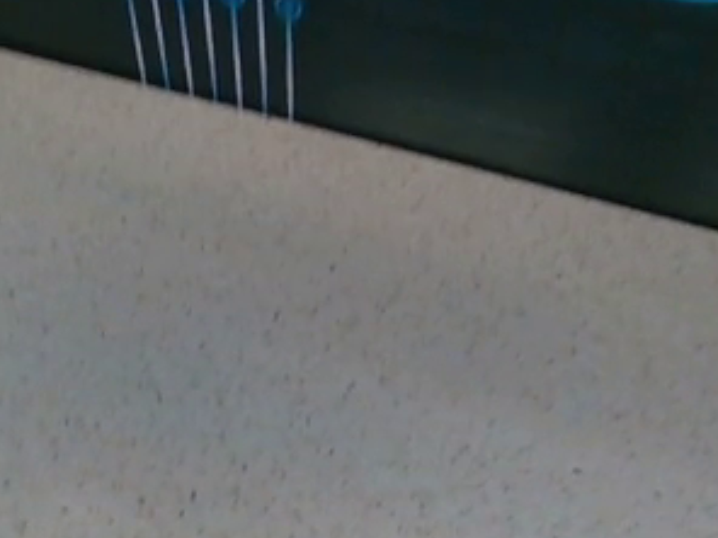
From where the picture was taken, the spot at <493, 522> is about 46.9 centimetres away.
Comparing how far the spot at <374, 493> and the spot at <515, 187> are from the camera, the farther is the spot at <515, 187>.
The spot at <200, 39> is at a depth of 62.2 centimetres.
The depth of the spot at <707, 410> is 51.3 centimetres.
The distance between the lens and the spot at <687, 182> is 57.7 centimetres.
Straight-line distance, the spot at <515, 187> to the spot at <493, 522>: 22.5 centimetres.
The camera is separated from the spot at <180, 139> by 62.9 centimetres.
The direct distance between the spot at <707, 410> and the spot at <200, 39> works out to 37.7 centimetres.
